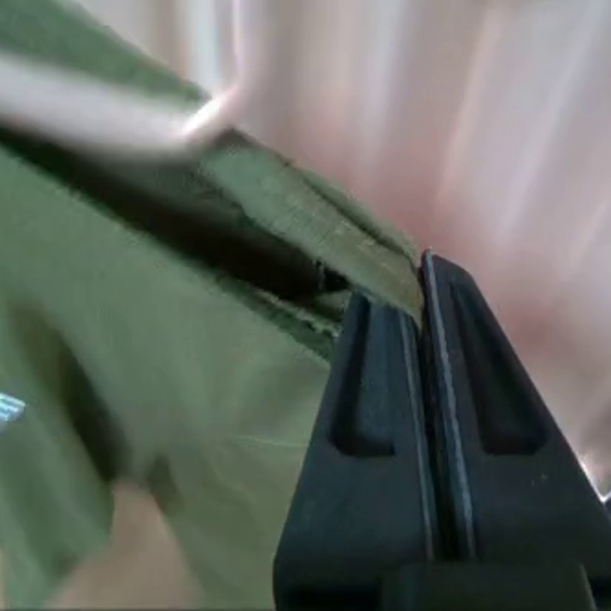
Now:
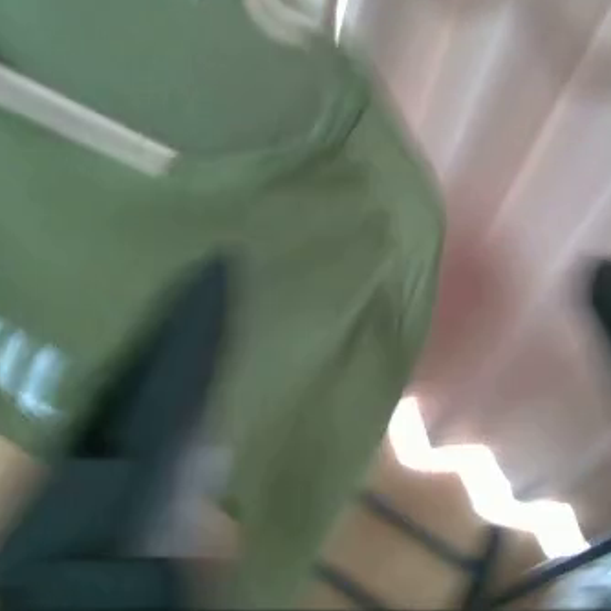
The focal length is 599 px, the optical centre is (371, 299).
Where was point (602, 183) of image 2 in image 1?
[539, 96]
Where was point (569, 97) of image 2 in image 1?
[483, 4]
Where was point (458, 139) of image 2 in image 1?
[376, 80]
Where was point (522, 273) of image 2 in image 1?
[475, 217]
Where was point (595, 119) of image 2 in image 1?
[516, 23]
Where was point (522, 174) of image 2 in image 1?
[451, 105]
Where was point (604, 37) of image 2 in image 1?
out of view
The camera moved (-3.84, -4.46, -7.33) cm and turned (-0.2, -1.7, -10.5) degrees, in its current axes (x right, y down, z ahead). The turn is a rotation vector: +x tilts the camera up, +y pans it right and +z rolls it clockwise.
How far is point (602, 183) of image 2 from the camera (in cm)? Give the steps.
Same point in image 1: (539, 96)
Lens distortion: small
Without the rotation = (539, 96) rotated by (0.2, 1.7, 10.5) degrees = (593, 128)
Shift in y = 128 − 183 = -55 px
Pixels from centre = 128 − 299 = -171 px
Depth = (focal length × move down − pixels from centre × move ahead) / shift = (599 × (-4.46) − (-171) × (-7.33)) / (-55) = (-2671.54 − 1253.43) / (-55) = -3924.97 / (-55) = 71.4 cm
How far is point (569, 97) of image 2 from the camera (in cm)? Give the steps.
Same point in image 1: (483, 4)
Lens distortion: small
Without the rotation = (483, 4) rotated by (0.2, 1.7, 10.5) degrees = (554, 26)
Shift in y = 26 − 97 = -71 px
Pixels from centre = 26 − 299 = -273 px
Depth = (focal length × move down − pixels from centre × move ahead) / shift = (599 × (-4.46) − (-273) × (-7.33)) / (-71) = (-2671.54 − 2001.09) / (-71) = -4672.63 / (-71) = 65.8 cm
